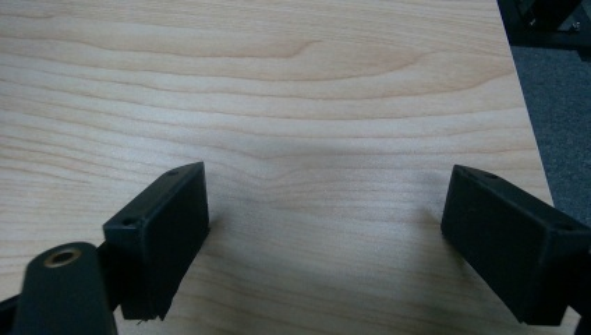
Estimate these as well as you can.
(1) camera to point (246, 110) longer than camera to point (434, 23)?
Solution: no
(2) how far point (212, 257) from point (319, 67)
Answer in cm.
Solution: ~9.0 cm
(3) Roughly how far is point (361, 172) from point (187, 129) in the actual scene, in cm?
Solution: ~6.9 cm
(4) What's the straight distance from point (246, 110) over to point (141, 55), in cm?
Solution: ~6.1 cm
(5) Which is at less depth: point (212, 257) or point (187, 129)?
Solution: point (212, 257)
